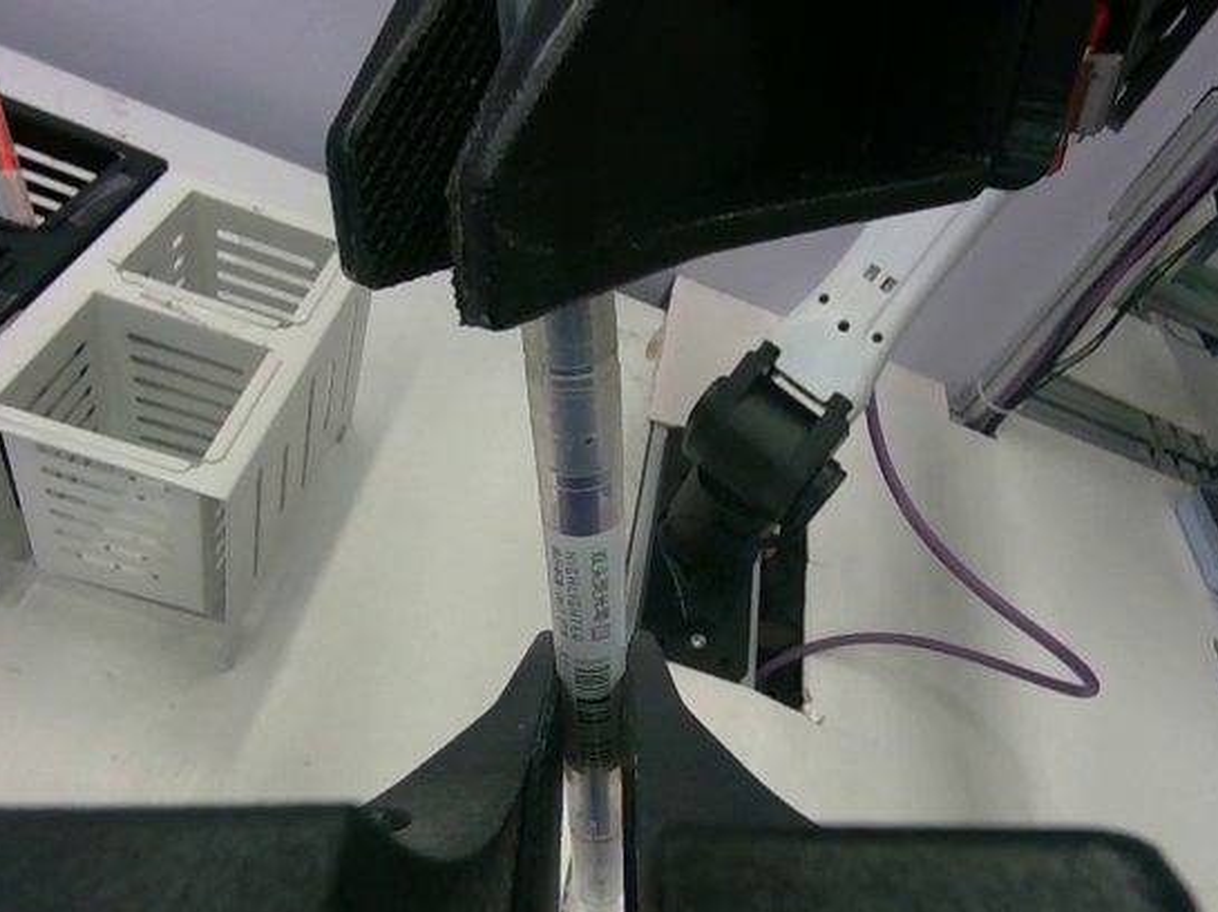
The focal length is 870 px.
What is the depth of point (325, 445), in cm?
48.7
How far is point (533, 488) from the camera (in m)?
0.562
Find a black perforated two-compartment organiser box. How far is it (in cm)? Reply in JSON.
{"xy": [86, 177], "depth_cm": 43.2}
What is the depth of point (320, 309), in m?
0.406
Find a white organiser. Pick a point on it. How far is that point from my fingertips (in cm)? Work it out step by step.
Where the fingertips would meet: pixel (591, 687), depth ≈ 14.8 cm
White organiser: pixel (112, 490), depth ≈ 34.4 cm
Ahead = object depth - fingertip depth = 34.4 - 14.8 = 19.6 cm
Right of the fingertips ≈ -20.2 cm
Down from the fingertips ≈ -4.5 cm
Total distance = sqrt(ahead^2 + right^2 + down^2) = sqrt(19.6^2 + (-20.2)^2 + (-4.5)^2) = 28.5 cm
